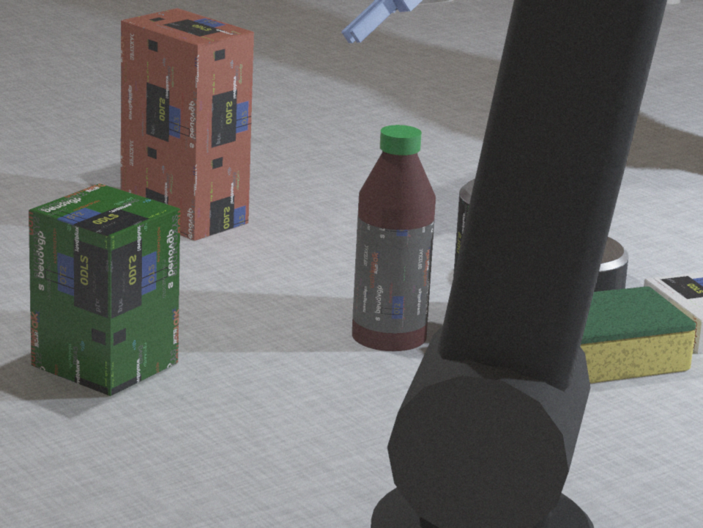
How far does point (x=458, y=216) lie from the point of view of this shot?
(A) 2.3 ft
(B) 4.9 ft
(C) 1.1 ft
B
What's the difference between how far the bottle at (x=394, y=246) is and how far point (x=0, y=526) is from the camera?
(A) 0.8 ft
(B) 0.4 ft
(C) 0.2 ft
(D) 0.1 ft
A
Between point (x=622, y=146) and the box at (x=187, y=117), which is nearer the lens?
(A) point (x=622, y=146)
(B) the box at (x=187, y=117)
A
Where along the depth axis is point (x=644, y=364), counting from the camera?
(A) 4.7 ft
(B) 2.5 ft
A
Estimate the distance that separates the box at (x=187, y=117) and the bottle at (x=394, y=246).
(A) 0.5 ft
(B) 0.9 ft
B
Point (x=578, y=318) or point (x=113, y=108), farther from camera?
(A) point (x=578, y=318)
(B) point (x=113, y=108)
B
